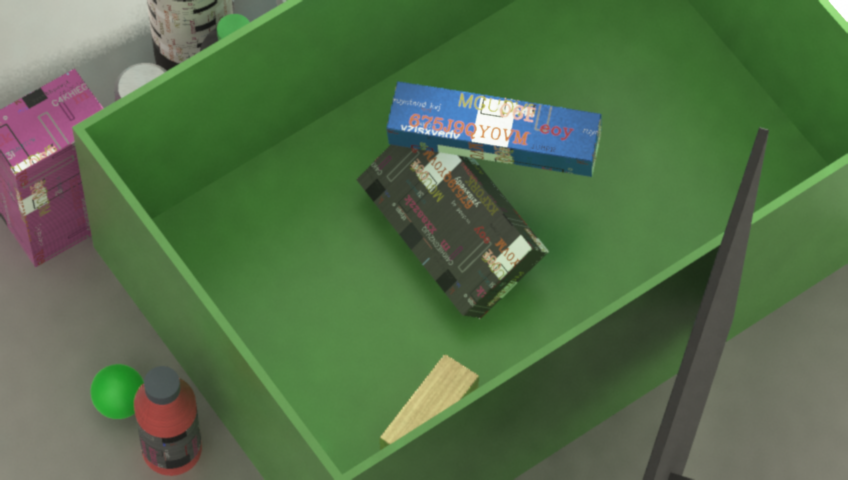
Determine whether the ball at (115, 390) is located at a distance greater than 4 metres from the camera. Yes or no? no
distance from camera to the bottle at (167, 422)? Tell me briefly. The camera sees the bottle at (167, 422) at a depth of 2.88 metres.
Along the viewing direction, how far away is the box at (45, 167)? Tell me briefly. Along the camera's viewing axis, the box at (45, 167) is 2.92 metres out.
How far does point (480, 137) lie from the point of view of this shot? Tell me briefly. The distance from the camera to point (480, 137) is 2.99 metres.
